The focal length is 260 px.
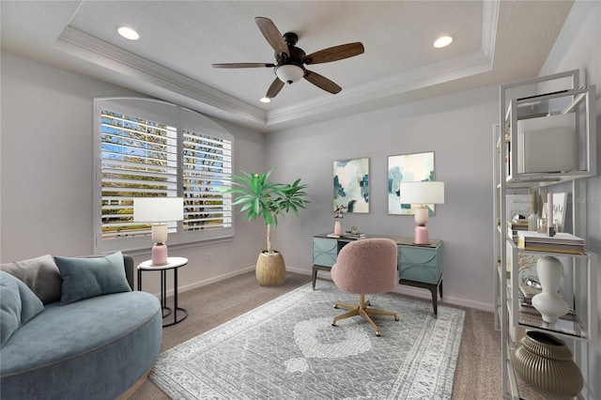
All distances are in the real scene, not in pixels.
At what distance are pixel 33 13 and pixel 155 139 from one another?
1.52 metres

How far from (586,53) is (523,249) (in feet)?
4.07

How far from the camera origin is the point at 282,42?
1909mm

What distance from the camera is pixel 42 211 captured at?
245 cm

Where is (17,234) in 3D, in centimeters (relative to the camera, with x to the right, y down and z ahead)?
(-251, 30, 231)

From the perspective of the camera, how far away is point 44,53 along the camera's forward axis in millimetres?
2311

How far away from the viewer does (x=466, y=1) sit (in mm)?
1930

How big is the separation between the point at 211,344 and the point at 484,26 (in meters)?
3.52

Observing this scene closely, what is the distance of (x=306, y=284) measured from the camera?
3818 millimetres

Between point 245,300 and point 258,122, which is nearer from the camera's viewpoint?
point 245,300

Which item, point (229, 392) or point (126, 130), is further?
point (126, 130)

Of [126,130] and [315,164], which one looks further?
[315,164]

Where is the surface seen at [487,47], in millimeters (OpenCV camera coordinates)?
(1718, -1399, 2385)

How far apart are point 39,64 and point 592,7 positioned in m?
4.18

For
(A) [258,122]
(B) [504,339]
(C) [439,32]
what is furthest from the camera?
(A) [258,122]

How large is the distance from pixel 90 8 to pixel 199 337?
2812mm

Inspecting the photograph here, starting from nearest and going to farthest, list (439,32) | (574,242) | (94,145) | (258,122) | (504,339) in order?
(574,242), (504,339), (439,32), (94,145), (258,122)

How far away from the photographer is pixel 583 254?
1.22 m

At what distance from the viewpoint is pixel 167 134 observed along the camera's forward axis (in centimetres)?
338

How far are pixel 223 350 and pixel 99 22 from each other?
2.90 meters

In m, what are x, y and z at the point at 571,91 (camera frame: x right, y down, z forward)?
(1.40, -0.56, 1.34)

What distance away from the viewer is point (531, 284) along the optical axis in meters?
1.81

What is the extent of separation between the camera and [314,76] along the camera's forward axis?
239cm
